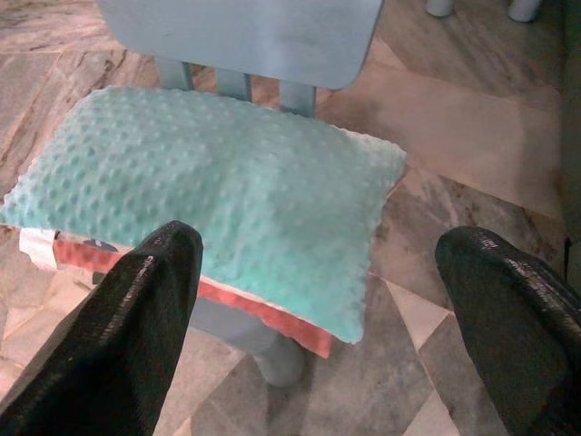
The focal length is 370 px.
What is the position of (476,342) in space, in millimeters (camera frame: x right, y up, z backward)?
(44, -30, -87)

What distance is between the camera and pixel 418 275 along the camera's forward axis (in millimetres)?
797

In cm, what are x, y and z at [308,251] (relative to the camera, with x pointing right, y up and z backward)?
(1.6, -3.4, -35.7)

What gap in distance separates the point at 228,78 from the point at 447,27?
95.0 centimetres

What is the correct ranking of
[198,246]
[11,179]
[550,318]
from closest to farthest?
[550,318] → [198,246] → [11,179]

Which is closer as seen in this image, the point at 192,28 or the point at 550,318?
the point at 550,318

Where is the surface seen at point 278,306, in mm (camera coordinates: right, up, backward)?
(-13, -90, -368)

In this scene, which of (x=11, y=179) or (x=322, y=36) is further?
(x=11, y=179)

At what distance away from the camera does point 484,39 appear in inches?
43.14

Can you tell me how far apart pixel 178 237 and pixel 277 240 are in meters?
0.273

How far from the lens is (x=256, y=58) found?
1.462ft

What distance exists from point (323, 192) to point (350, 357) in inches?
18.82

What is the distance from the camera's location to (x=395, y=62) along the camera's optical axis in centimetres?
108.7

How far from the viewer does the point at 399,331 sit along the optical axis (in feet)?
2.455

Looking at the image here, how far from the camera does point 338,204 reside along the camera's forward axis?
0.373 meters

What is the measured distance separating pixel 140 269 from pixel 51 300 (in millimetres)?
957

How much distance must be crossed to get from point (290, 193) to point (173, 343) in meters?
0.297

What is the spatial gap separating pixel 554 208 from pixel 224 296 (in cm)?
79.5

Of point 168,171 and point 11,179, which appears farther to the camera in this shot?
point 11,179

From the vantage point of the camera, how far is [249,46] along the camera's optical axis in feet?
1.436

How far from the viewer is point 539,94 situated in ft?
3.209

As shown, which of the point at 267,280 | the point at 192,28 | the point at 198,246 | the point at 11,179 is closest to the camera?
the point at 198,246

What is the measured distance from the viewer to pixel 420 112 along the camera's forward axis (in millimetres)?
989
